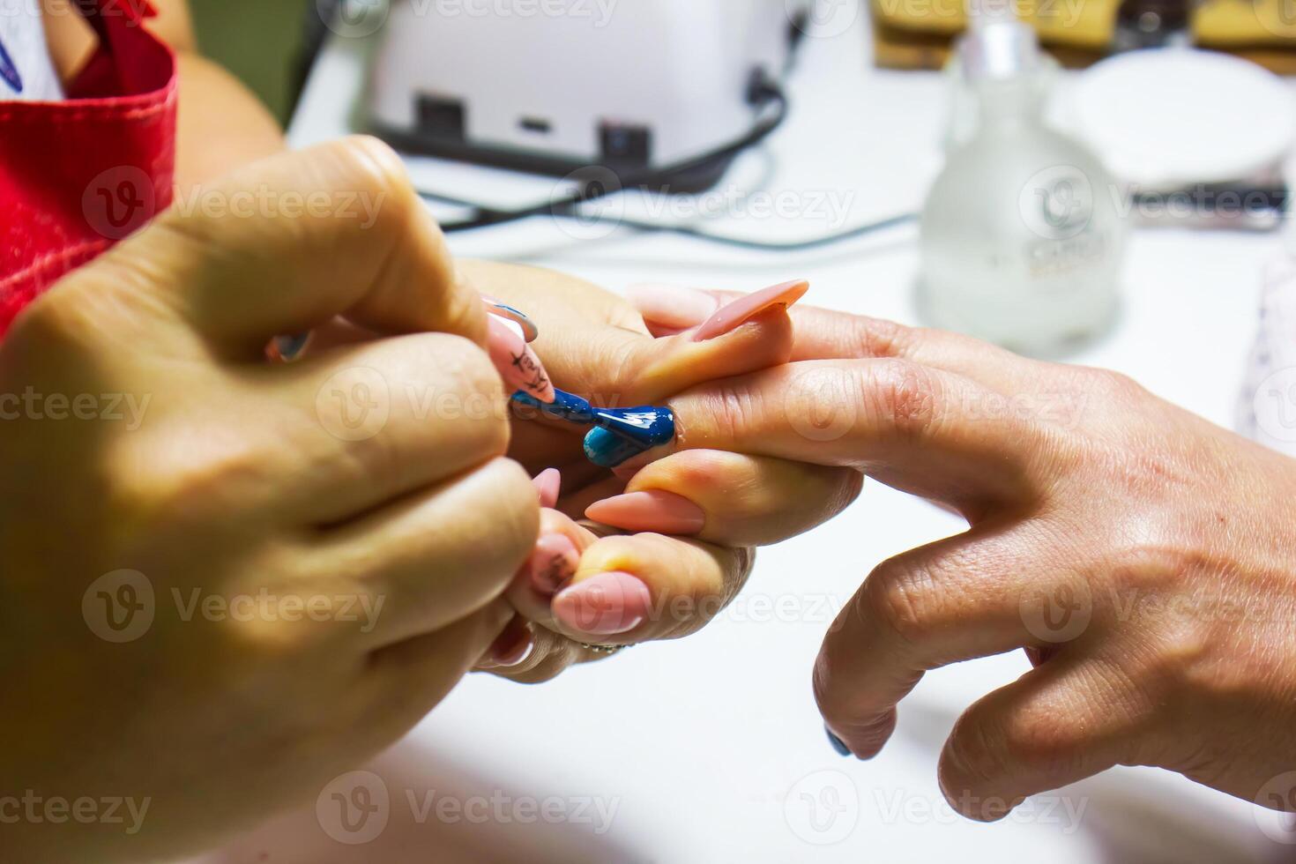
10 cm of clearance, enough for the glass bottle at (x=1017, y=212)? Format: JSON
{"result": true}
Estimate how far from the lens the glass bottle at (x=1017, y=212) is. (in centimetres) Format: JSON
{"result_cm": 49.7}
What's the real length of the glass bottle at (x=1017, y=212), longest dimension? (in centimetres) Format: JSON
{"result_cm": 10.5}
